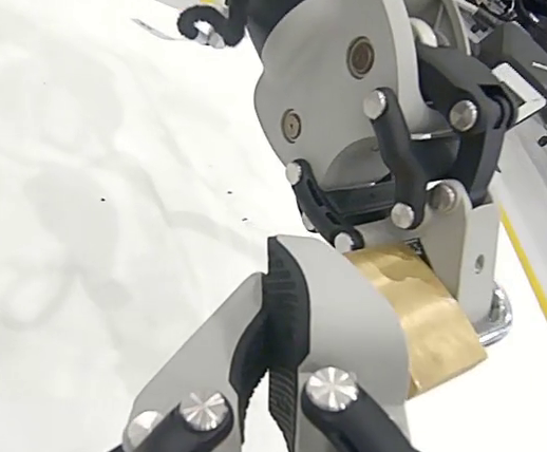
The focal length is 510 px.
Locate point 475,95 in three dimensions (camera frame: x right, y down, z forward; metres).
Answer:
(0.059, -0.037, 0.150)

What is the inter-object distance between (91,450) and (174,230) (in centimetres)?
14.7

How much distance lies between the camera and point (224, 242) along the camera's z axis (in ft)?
1.116

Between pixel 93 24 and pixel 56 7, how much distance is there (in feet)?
0.099

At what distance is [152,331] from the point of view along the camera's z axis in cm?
27.4

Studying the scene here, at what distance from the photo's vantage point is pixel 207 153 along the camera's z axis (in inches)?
15.12

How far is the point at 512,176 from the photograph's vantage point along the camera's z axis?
287.3cm

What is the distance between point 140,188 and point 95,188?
3.1 cm

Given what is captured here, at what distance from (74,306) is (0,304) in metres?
0.036

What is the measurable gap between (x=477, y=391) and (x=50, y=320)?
1.036ft

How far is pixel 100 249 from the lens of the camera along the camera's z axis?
28.8 cm

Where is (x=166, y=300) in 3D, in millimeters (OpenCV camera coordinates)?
(-60, 43, 290)

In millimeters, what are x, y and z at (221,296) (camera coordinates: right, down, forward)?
(-29, 44, 312)

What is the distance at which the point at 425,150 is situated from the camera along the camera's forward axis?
0.159 metres

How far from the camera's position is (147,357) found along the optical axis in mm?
262

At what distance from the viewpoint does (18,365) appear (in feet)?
0.743

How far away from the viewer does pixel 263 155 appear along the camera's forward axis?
418 millimetres
